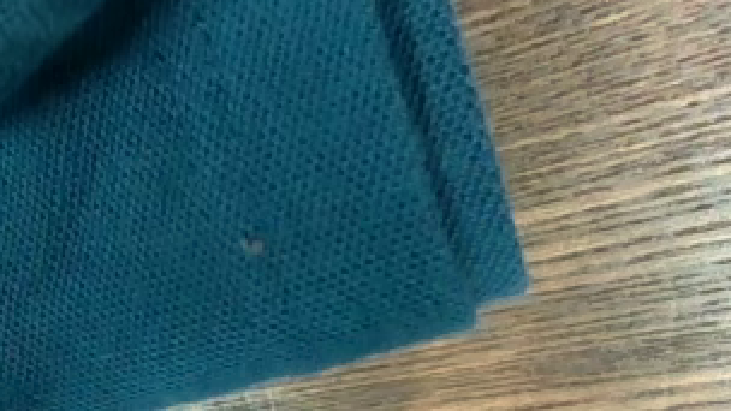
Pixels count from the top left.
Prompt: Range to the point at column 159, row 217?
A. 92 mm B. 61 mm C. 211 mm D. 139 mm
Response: A

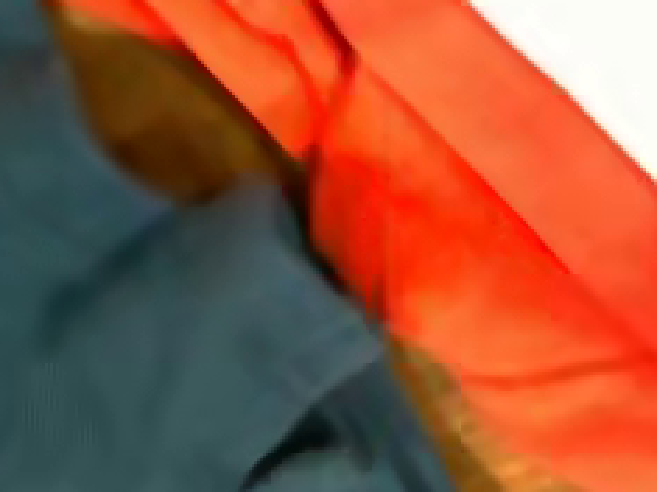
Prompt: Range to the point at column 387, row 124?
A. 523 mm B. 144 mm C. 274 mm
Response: B

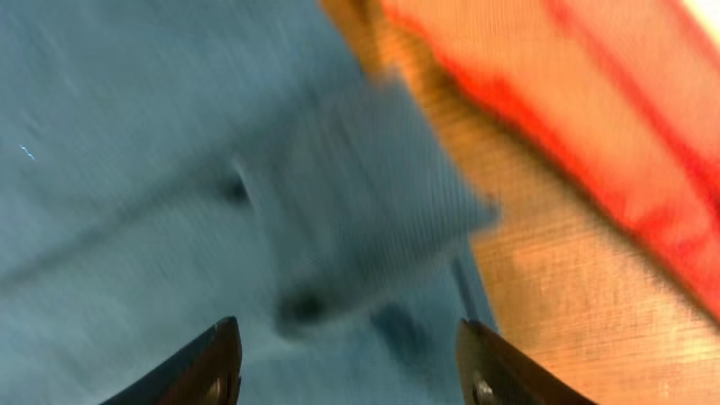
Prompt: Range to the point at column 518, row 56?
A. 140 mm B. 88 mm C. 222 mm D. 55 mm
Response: B

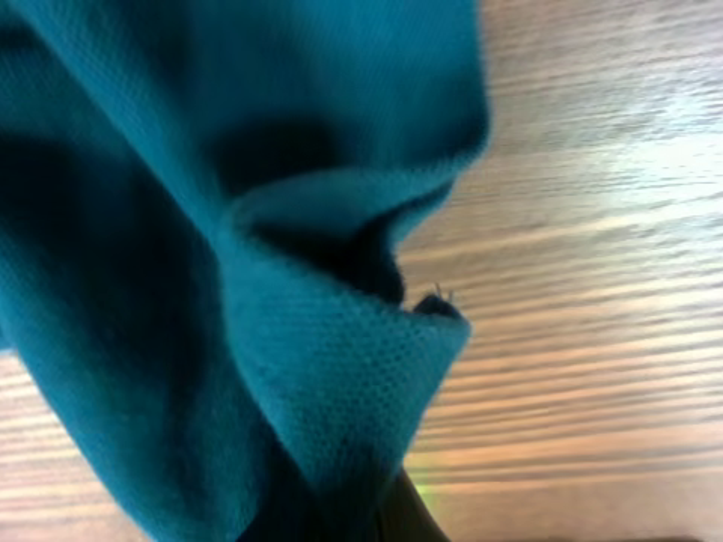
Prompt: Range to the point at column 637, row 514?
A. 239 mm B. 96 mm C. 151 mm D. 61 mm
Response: A

